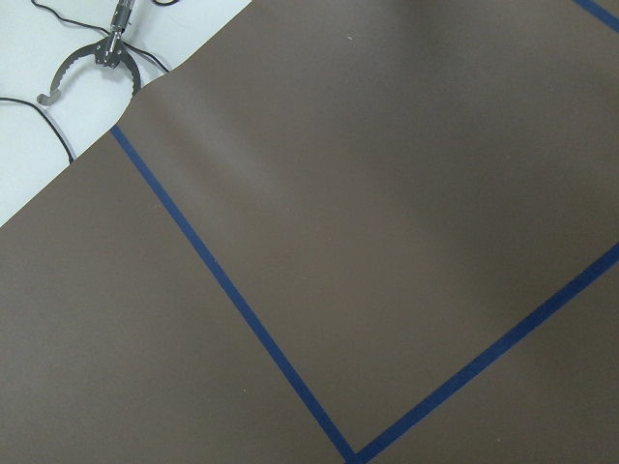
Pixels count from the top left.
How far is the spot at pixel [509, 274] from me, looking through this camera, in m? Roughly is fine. 0.35 m
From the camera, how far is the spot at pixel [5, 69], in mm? 677 mm
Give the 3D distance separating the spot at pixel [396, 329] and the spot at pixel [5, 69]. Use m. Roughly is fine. 0.70 m
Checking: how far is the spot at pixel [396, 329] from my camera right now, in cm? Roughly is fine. 37 cm
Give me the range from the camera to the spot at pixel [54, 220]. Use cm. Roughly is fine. 47 cm
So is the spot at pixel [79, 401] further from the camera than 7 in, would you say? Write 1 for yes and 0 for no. 1
